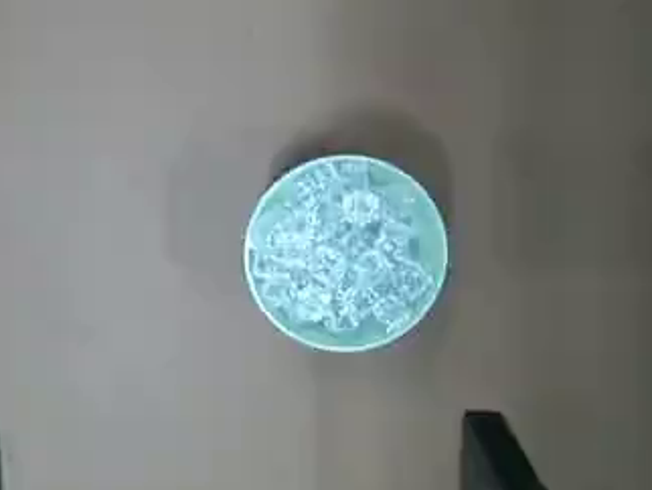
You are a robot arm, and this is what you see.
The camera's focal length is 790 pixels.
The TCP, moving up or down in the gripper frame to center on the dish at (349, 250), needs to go 0.052 m down.
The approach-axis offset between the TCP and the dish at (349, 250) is 0.375 m.
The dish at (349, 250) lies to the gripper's right.
